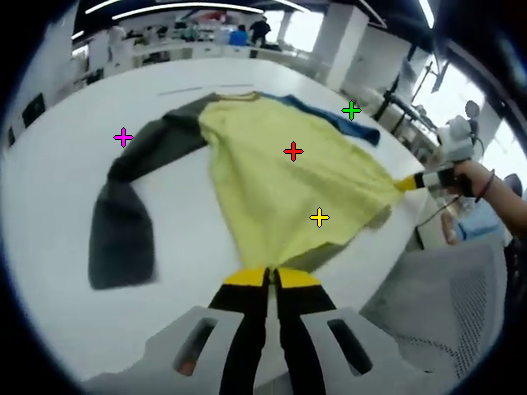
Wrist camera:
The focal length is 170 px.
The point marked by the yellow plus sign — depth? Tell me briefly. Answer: I'd estimate 19.8 cm.
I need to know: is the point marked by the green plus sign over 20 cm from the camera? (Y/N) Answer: Y.
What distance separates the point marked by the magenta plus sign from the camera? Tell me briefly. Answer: I'd estimate 21.6 cm.
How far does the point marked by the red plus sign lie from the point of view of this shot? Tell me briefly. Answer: Estimated at 25.9 cm.
